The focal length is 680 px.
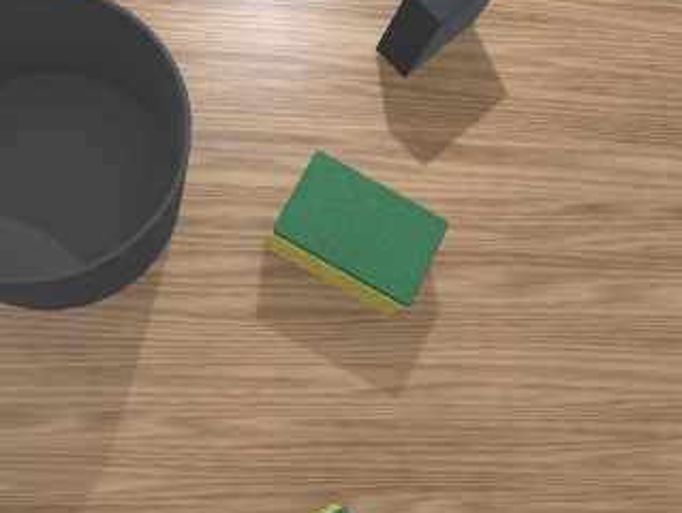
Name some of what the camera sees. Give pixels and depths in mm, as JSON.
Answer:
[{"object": "sponge", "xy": [358, 234], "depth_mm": 424}, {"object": "pot", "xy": [26, 114], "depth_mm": 423}]

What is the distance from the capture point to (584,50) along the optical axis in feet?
1.801

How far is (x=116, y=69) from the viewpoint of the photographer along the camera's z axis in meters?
0.421

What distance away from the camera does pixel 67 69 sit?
433mm

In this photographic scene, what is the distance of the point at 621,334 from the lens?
0.497 meters
